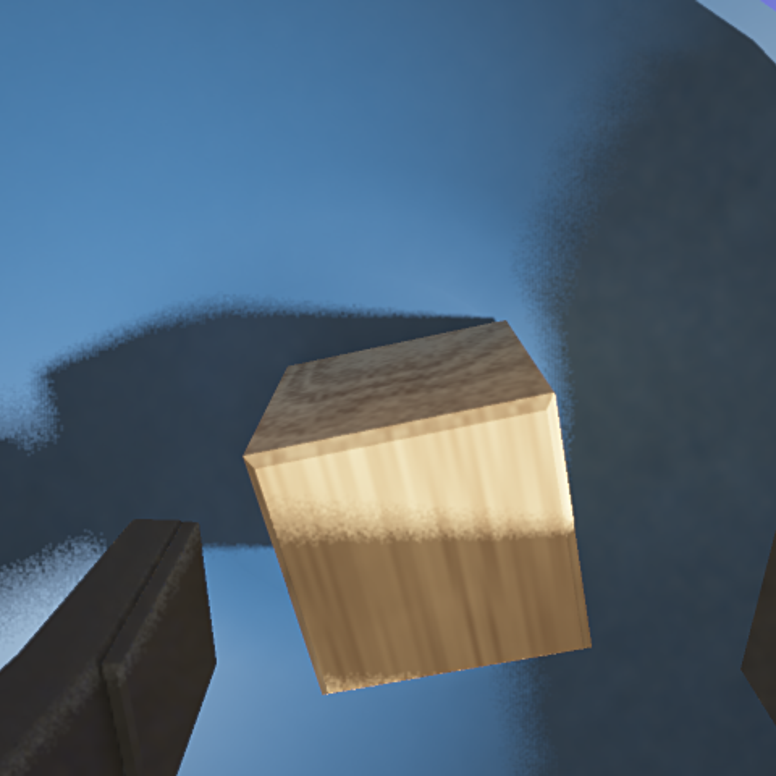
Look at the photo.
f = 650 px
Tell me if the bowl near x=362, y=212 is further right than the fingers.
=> no
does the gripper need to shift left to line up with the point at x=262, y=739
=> yes
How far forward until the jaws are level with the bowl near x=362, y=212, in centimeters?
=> roughly 3.6 cm
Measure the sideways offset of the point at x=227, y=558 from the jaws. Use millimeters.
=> left 43 mm
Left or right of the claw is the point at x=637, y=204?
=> right
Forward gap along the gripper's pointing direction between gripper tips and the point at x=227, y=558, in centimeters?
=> roughly 3.4 cm
